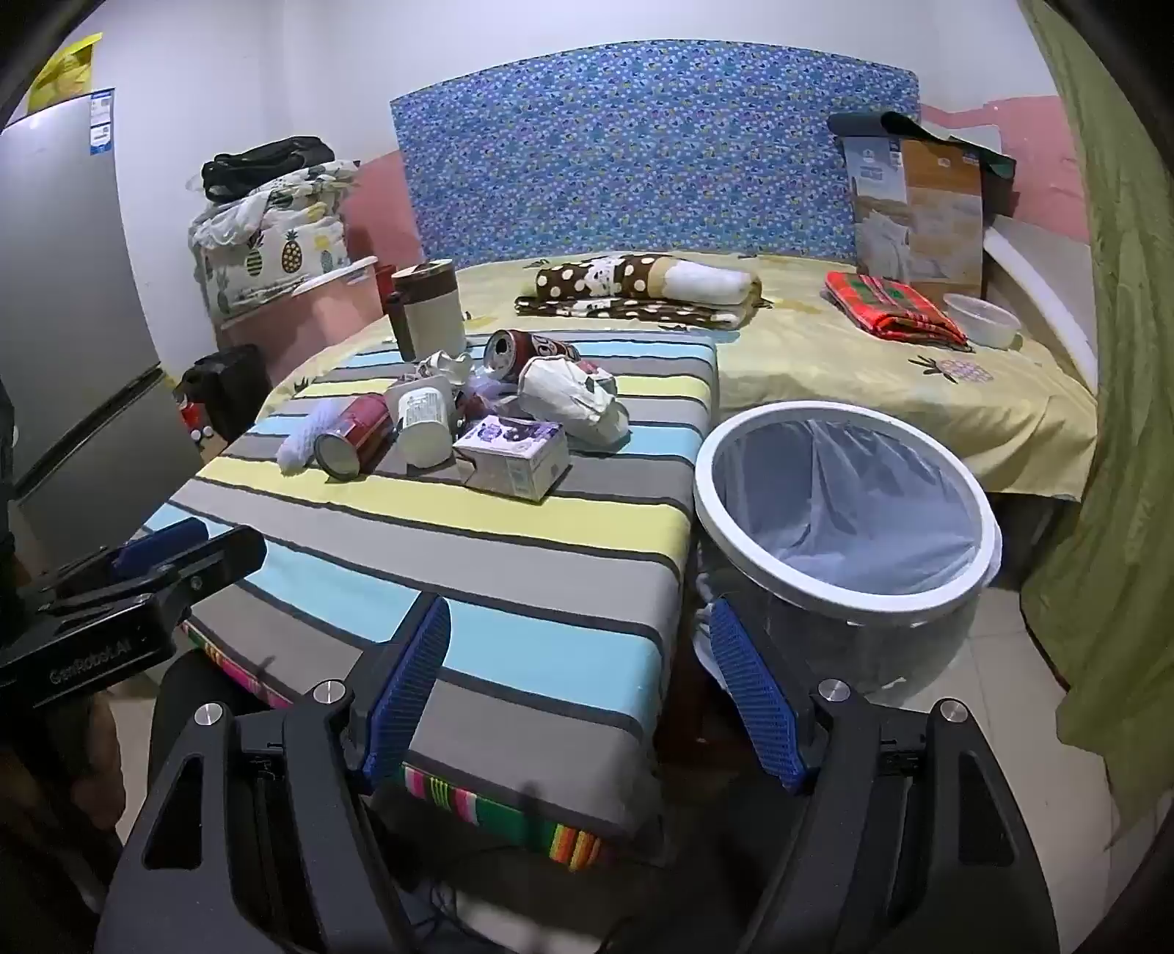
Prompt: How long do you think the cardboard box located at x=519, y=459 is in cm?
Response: 8.2 cm

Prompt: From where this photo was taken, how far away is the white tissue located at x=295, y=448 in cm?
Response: 38.5 cm

